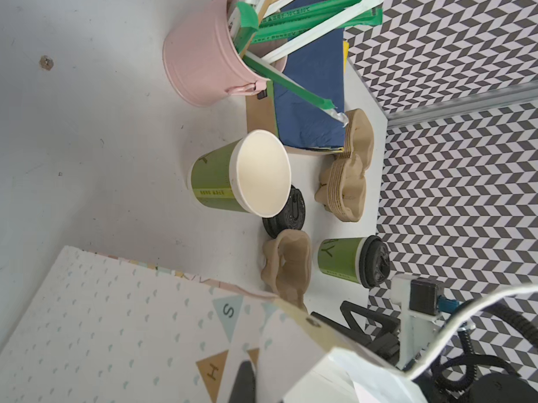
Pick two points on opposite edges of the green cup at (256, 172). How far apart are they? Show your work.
True size ≈ 11.8 cm
Edges: (195, 161), (291, 179)
Apparent size = √((291 - 195)² + (179 - 161)²) = 98 px
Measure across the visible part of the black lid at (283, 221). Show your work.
True size ≈ 8.9 cm
Edges: (271, 236), (303, 199)
Apparent size = √((303 - 271)² + (236 - 199)²) = 49 px
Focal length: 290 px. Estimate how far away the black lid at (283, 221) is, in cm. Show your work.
Distance from the camera = focal length × true size / apparent size = 290 × 8.9 / 49 = 52.7 cm
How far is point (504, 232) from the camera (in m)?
0.658
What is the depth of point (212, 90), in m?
0.339
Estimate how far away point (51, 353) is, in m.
0.190
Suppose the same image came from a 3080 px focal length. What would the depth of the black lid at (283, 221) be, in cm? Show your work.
Distance from the camera = focal length × true size / apparent size = 3080 × 8.9 / 49 = 559.4 cm
